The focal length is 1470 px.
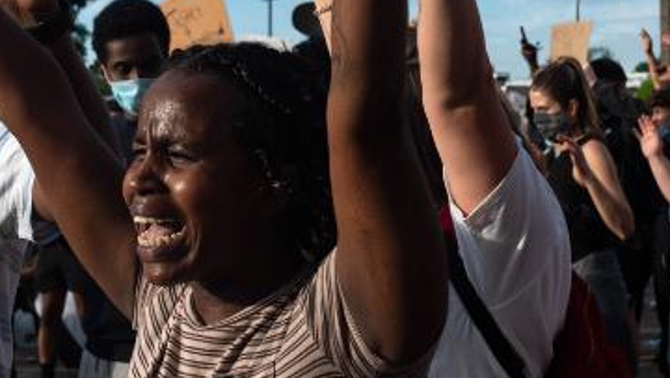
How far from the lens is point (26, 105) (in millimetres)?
2451

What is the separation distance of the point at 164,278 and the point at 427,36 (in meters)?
0.69

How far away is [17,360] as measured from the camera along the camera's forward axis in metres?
10.7

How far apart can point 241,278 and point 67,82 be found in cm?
68

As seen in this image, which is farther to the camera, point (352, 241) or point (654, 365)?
point (654, 365)

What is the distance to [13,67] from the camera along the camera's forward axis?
2.47 metres

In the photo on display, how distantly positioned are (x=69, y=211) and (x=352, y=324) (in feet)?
2.32

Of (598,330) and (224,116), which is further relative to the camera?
(598,330)

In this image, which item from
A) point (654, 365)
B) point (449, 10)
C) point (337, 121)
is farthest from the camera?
point (654, 365)

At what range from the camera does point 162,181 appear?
6.60 ft

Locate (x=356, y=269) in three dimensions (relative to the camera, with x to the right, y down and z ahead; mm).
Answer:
(26, 99, 1846)

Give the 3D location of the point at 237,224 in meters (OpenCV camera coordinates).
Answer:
(-0.13, 0.05, 2.01)

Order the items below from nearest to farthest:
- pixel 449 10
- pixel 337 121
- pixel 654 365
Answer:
pixel 337 121 → pixel 449 10 → pixel 654 365

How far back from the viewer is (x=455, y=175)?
8.23 feet

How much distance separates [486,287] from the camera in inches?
99.7

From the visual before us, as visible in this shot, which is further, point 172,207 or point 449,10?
point 449,10

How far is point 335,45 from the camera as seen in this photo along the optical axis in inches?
69.5

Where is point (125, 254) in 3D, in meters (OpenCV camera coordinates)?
(-0.34, 0.11, 2.38)

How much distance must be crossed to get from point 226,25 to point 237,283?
5609mm

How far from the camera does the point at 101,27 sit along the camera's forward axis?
4.62 metres

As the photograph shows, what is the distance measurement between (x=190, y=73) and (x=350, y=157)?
1.27ft

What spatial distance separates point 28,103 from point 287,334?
28.9 inches

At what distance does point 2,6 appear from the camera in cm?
272
